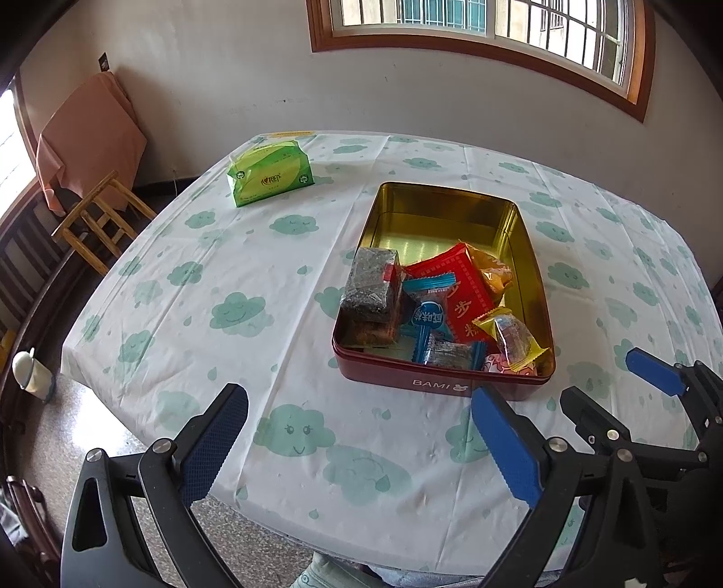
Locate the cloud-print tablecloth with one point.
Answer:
[253, 272]

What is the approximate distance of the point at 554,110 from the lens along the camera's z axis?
723 millimetres

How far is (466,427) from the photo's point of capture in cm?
19.8

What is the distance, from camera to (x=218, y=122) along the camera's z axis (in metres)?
1.22

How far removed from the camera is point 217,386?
0.754 ft

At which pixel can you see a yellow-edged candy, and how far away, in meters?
[513, 337], 0.189 meters

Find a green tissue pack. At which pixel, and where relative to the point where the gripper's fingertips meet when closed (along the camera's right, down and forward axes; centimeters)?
(270, 177), offset (-13.8, -23.5, 25.1)

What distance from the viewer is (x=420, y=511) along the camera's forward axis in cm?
16.3

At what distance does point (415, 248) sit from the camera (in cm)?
31.8

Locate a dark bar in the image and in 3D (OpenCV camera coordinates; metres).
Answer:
(373,285), at (0.010, -0.016, 0.207)

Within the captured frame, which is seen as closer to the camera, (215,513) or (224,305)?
(224,305)

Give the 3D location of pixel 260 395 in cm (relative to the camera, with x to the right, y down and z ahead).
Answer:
(-8.7, 7.7, 22.5)

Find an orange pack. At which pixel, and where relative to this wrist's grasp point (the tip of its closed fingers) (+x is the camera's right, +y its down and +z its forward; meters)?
(493, 274), offset (0.121, -0.065, 0.100)

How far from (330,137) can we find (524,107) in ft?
2.94

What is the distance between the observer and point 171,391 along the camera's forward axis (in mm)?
226

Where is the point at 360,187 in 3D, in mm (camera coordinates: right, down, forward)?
(1, -188, 406)

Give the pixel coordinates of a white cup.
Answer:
(32, 376)

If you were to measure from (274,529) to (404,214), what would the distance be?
0.38 m

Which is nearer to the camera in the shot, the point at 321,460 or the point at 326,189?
the point at 321,460

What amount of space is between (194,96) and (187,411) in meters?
1.81

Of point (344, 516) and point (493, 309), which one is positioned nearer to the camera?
point (344, 516)

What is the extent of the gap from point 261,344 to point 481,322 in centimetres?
20.0

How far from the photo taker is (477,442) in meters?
0.19
